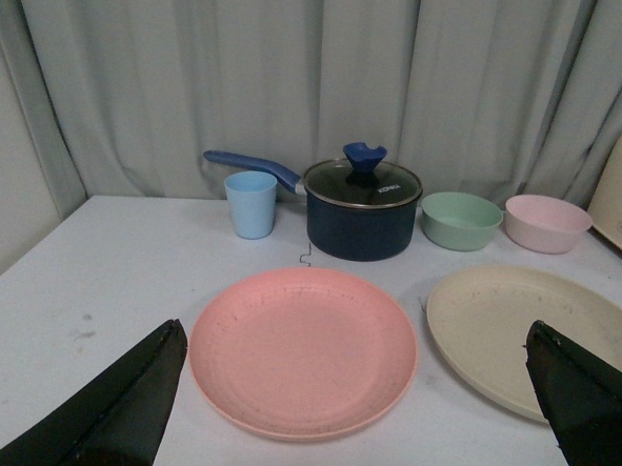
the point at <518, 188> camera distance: 0.698 m
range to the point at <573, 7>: 0.535 m
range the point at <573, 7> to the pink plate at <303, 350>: 0.544 m
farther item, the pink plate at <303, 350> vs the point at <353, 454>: the pink plate at <303, 350>
